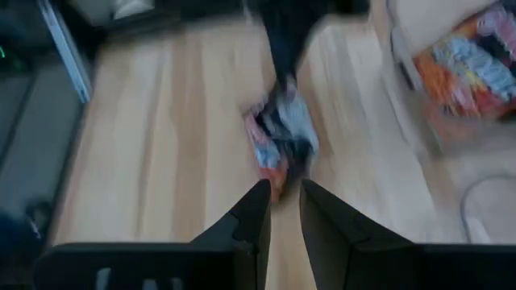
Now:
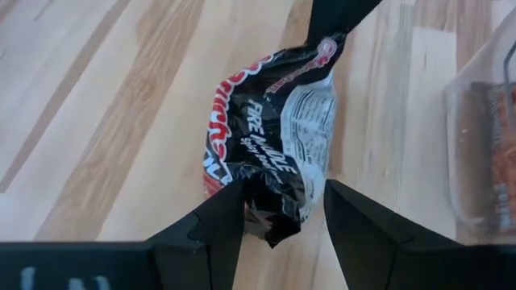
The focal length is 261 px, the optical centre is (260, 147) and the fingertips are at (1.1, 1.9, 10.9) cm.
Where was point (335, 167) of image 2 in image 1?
[322, 138]
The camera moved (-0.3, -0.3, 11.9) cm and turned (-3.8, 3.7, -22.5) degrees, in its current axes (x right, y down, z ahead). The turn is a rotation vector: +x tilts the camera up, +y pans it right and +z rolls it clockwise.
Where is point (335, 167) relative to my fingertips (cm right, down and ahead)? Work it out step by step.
Match in image 1: (322, 138)
Lens distortion: small
Without the rotation = (322, 138) rotated by (3.8, -3.7, 22.5) degrees = (307, 142)
Shift in x = 307 - 335 = -28 px
Pixels from centre = 307 - 260 = 47 px
Depth = (focal length · move right - pixels from centre · move ahead) / shift = (261 · (-0.3) - 47 · 11.9) / (-28) = (-78.3 - 559.3) / (-28) = -637.6 / (-28) = 22.8 cm
Right of the camera = (x - centre x) · depth / focal length = (335 - 260) · 22.8 / 261 = 6.6 cm
Down from the camera = (y - centre y) · depth / focal length = (167 - 147) · 22.8 / 261 = 1.7 cm
From the fingertips = (right, down, depth) - fingertips = (6.6, 1.7, 22.8) - (1.1, 1.9, 10.9) = (5.5, -0.2, 11.9) cm
Between the fingers? no
